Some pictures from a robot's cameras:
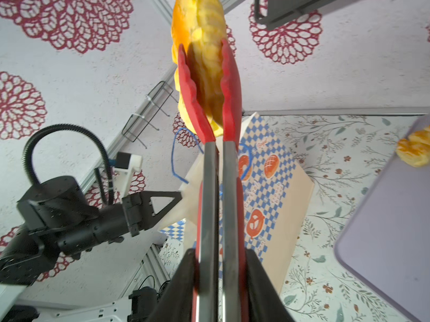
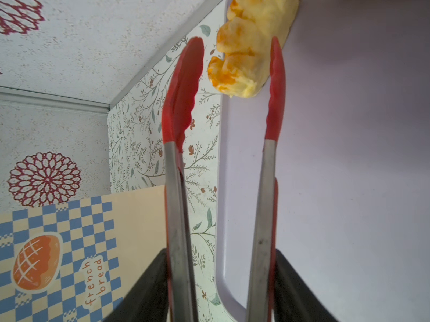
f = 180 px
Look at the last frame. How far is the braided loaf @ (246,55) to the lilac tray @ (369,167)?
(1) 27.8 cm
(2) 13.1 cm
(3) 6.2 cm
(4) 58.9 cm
2

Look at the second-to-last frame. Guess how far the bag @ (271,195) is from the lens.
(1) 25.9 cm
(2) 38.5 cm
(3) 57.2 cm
2

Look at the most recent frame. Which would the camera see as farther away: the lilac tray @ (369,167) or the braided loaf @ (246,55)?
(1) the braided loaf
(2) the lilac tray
1

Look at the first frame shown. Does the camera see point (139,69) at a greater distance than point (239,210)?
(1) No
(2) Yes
2

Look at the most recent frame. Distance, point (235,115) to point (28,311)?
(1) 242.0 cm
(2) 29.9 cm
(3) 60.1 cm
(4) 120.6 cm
2

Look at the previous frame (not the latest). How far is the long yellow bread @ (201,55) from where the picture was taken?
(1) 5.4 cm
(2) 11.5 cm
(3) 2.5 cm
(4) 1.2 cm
2

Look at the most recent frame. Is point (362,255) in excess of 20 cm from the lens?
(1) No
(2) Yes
1

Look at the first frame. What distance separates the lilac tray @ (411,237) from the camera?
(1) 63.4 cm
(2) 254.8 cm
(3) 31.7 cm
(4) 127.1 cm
3

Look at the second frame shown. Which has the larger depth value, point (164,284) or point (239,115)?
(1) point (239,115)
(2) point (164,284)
1

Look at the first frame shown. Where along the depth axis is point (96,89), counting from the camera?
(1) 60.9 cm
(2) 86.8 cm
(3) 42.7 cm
1

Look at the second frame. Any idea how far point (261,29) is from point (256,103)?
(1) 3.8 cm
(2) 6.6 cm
2

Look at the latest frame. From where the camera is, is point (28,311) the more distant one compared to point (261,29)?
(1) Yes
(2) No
1

